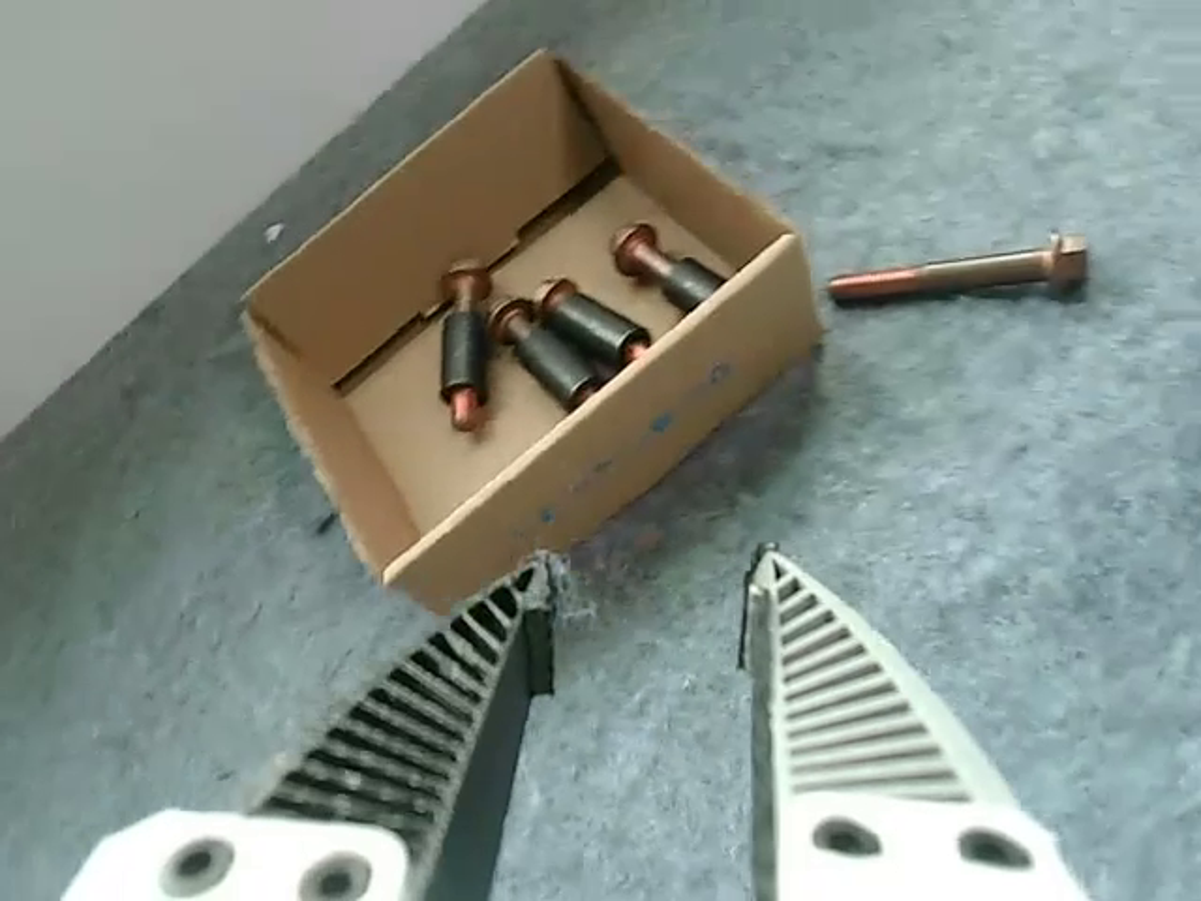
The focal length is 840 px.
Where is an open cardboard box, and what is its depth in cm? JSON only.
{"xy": [622, 427], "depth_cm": 25.0}
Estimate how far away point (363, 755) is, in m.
0.09
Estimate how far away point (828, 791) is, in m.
0.08
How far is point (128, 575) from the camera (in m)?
0.36
